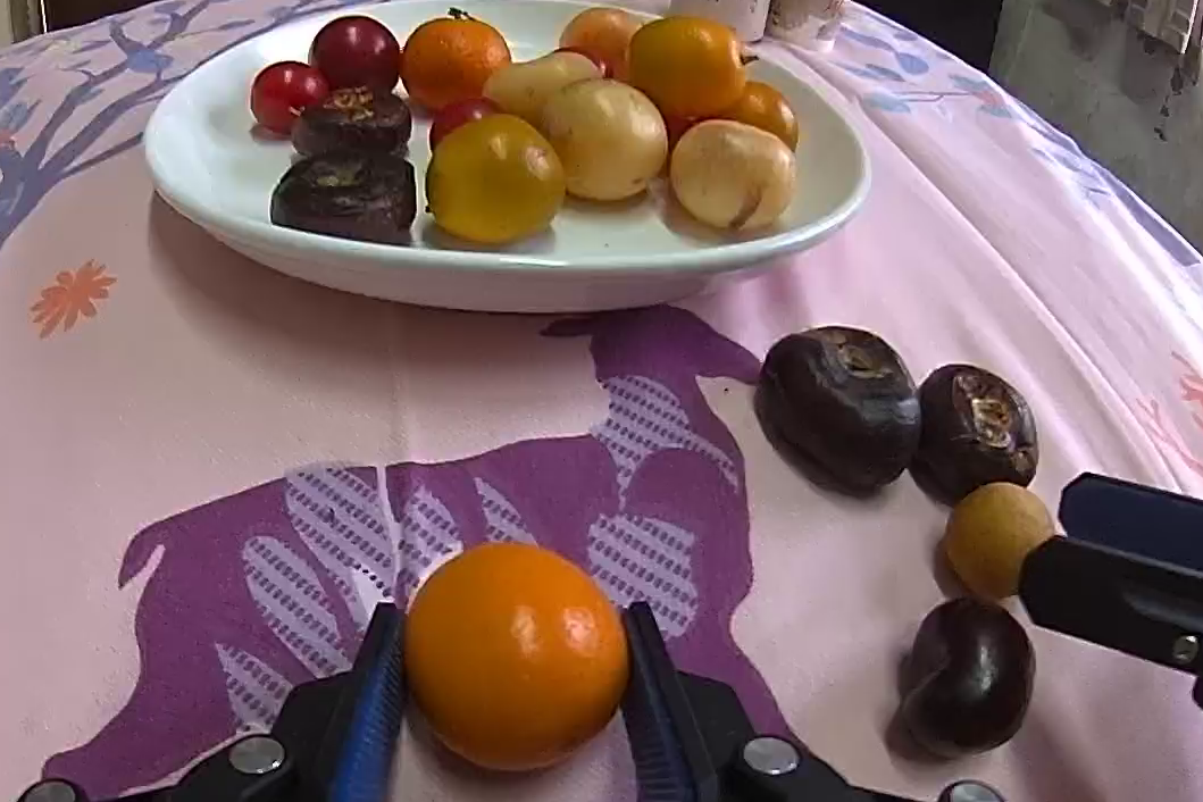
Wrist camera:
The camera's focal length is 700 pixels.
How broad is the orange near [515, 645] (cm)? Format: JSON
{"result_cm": 3.4}
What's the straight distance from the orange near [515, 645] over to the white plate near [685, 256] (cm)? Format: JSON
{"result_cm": 9.4}
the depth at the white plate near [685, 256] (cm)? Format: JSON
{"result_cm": 14.7}
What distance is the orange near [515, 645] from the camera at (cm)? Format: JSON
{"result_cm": 9.9}
